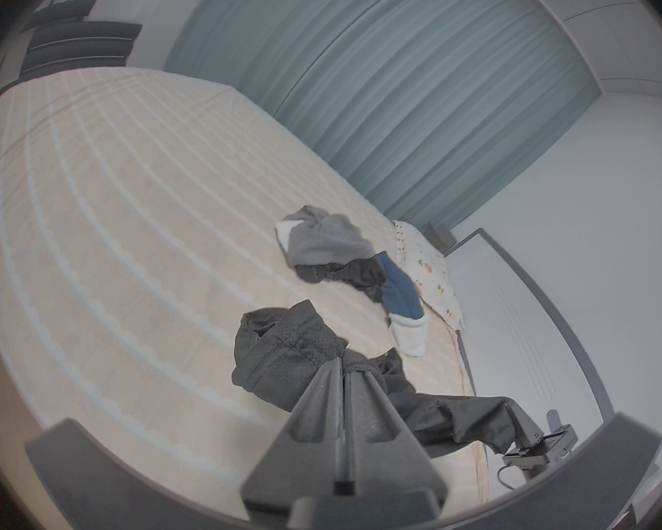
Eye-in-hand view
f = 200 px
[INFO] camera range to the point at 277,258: 406 mm
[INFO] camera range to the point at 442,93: 976 mm
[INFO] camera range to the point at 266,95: 1221 mm
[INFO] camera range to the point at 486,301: 785 mm
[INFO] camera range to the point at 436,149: 1215 mm
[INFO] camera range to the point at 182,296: 237 mm
